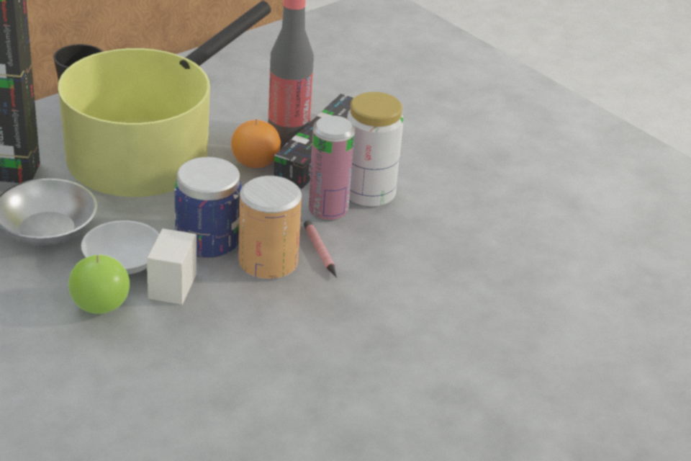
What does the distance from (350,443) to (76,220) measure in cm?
50.8

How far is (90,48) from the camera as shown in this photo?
189.4 centimetres

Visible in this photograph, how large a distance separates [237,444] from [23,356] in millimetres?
278

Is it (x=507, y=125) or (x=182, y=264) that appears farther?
(x=507, y=125)

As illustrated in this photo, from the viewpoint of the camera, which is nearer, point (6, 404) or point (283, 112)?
point (6, 404)

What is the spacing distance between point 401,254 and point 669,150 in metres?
0.493

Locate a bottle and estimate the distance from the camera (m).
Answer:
(291, 74), 1.800 m

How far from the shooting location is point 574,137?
1.954m

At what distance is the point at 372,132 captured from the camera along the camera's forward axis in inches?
66.89

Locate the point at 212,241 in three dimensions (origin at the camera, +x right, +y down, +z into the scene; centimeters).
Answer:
(-16.5, 1.4, 164.3)

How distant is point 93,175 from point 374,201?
0.374m

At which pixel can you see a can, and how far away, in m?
(331, 168), 1.690 m

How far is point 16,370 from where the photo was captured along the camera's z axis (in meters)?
1.477

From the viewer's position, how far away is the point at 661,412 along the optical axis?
1.490 metres

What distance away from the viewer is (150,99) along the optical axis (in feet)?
6.206

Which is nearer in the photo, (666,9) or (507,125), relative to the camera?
(507,125)

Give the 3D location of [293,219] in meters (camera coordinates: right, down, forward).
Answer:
(-0.063, -0.013, 1.593)

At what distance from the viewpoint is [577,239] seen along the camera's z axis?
68.78 inches

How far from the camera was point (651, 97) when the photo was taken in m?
3.652
